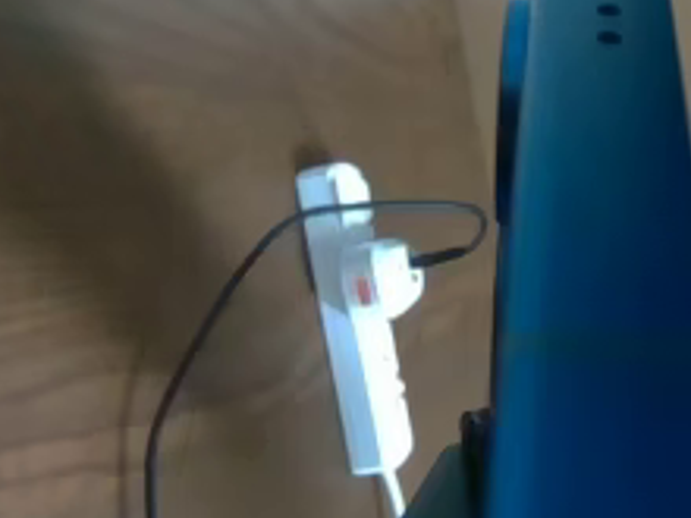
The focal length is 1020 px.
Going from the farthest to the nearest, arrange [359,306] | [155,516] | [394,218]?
[394,218]
[359,306]
[155,516]

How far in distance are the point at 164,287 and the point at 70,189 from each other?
7.8cm

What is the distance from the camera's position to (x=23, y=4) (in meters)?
0.490

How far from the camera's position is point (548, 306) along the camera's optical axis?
0.077m

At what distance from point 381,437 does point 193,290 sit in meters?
0.190

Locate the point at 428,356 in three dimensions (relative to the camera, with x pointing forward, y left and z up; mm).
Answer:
(855, -71, -79)

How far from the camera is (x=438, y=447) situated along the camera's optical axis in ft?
2.773

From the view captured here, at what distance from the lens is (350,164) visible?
0.716 metres

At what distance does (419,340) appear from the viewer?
838mm

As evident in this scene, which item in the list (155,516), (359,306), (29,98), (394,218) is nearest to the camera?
(29,98)

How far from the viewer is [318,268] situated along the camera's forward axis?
0.692 meters

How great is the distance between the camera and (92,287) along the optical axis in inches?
19.81

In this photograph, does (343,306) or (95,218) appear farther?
(343,306)

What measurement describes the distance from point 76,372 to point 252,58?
0.873 feet

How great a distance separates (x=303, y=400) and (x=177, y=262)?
0.461ft

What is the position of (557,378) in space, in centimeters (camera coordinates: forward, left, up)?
(7.3, -1.5, -0.9)

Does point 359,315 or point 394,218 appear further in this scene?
point 394,218

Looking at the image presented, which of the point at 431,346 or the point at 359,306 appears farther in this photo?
the point at 431,346

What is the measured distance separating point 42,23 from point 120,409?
18.2 centimetres

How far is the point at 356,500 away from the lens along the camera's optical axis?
0.702m

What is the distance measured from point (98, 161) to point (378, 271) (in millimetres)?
208

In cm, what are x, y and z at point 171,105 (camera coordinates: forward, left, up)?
(58.3, 9.3, 8.5)

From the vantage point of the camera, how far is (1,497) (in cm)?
43.7
